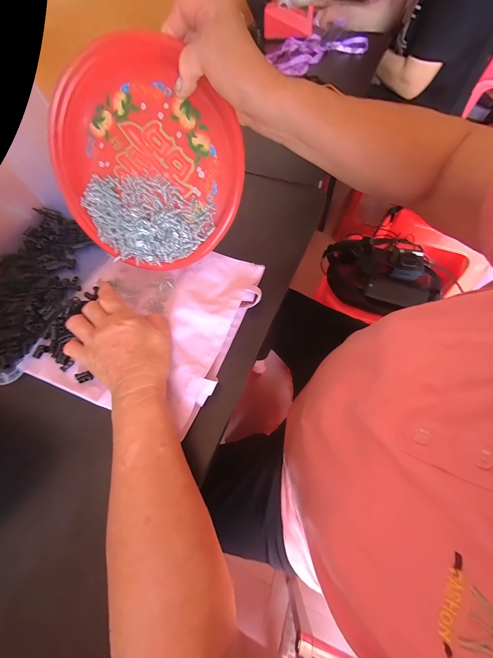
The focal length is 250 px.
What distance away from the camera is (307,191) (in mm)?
489

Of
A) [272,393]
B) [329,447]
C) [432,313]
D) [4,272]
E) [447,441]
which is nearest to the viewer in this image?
[447,441]

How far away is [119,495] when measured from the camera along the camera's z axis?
0.208 m

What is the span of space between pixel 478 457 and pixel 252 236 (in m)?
0.512

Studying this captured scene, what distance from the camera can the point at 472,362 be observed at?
18.8 centimetres

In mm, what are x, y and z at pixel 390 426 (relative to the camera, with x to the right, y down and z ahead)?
(121, 82, 212)

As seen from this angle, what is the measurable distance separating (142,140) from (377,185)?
297 millimetres

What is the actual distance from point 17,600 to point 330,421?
325mm

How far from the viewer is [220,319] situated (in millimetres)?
317

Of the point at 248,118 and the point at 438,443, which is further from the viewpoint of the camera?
the point at 248,118

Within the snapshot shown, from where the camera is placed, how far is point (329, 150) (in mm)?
286

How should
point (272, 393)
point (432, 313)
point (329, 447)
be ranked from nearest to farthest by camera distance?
1. point (432, 313)
2. point (329, 447)
3. point (272, 393)

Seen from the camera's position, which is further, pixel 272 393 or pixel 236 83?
pixel 272 393

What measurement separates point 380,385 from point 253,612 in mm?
906

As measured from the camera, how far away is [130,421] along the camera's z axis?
228mm

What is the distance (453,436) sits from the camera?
0.175m

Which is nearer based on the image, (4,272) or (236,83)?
(236,83)

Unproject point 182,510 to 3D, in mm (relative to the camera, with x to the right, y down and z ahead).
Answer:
(-53, 150, 209)

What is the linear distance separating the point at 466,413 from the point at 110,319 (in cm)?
33.0

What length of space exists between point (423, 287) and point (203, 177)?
634mm

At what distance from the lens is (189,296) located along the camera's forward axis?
1.129ft

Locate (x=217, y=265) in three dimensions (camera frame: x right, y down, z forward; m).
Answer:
(-0.044, -0.096, 0.382)

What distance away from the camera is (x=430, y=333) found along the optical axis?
0.223 meters
